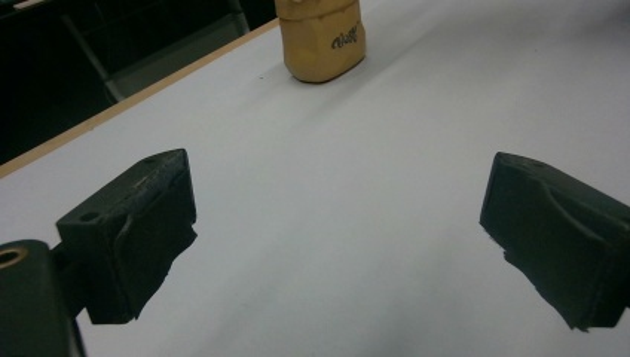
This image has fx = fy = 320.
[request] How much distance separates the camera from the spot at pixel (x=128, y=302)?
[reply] 7.0 cm
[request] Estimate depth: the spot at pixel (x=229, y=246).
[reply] 18.8 cm
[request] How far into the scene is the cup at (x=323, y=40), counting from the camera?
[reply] 28.4 cm
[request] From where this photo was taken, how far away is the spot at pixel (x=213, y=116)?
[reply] 31.4 cm
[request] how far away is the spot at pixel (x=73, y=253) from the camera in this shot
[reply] 6.5 cm
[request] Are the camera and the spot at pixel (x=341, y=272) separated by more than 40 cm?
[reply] No
